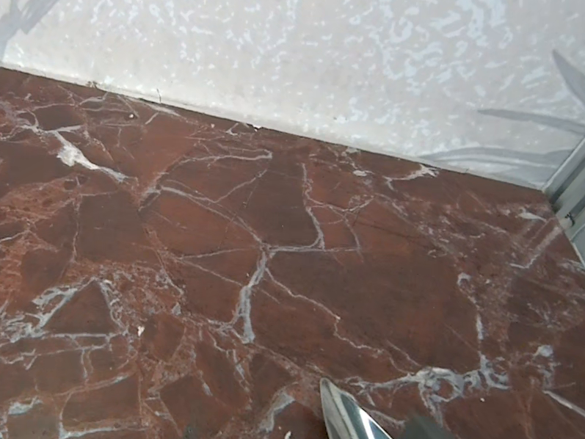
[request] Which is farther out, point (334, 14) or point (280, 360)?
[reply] point (334, 14)
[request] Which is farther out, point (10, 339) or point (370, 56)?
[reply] point (370, 56)
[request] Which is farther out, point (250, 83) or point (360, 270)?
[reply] point (250, 83)
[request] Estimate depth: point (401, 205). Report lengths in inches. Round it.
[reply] 19
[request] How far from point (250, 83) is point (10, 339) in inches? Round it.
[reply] 13
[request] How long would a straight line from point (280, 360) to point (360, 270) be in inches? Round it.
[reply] 4
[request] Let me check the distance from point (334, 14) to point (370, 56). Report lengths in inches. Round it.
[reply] 2
